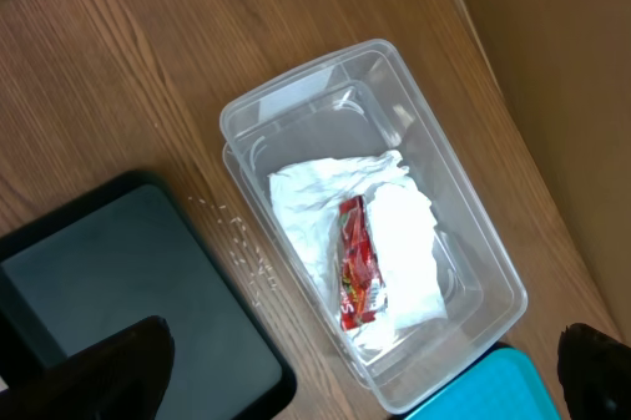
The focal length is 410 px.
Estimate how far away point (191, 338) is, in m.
0.400
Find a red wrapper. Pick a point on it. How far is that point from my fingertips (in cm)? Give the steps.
Where the fingertips would meet: pixel (364, 340), depth ≈ 9.5 cm
Red wrapper: pixel (362, 287), depth ≈ 41.2 cm
Forward = object depth − fingertip depth = 41.2 − 9.5 = 31.7 cm
Right of the fingertips ≈ -0.6 cm
Down from the fingertips ≈ 5.8 cm
Straight-line distance = √(forward² + right² + down²) = √(31.7² + (-0.6)² + 5.8²) = 32.2 cm
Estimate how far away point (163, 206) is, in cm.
40.4
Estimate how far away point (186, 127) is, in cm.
42.3
